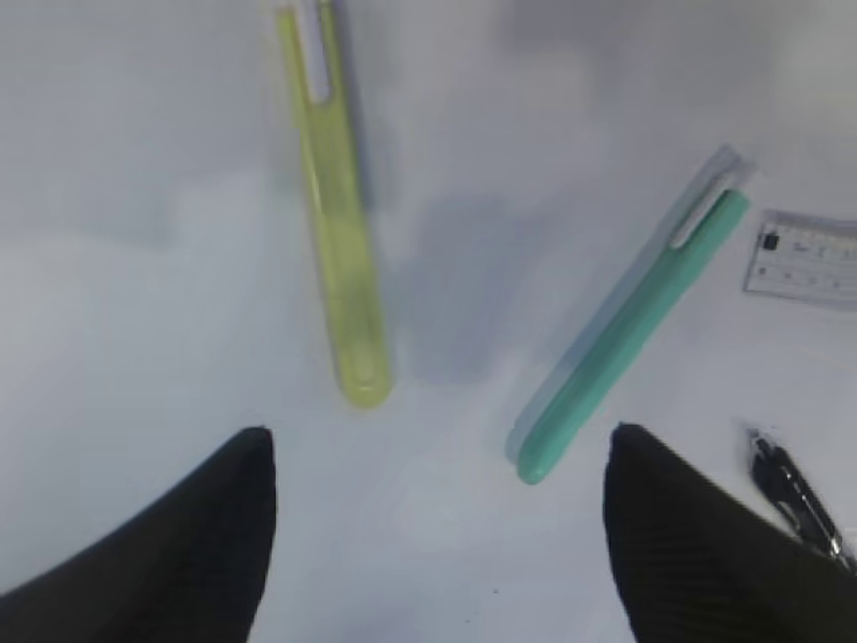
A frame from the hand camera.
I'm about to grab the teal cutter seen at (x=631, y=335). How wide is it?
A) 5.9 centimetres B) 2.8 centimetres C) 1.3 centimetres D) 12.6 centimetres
C) 1.3 centimetres
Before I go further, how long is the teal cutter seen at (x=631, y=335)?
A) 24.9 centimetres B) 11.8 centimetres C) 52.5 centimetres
B) 11.8 centimetres
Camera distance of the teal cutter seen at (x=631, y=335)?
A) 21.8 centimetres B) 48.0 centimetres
A) 21.8 centimetres
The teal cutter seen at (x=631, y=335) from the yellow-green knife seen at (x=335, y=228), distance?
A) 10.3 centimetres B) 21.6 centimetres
A) 10.3 centimetres
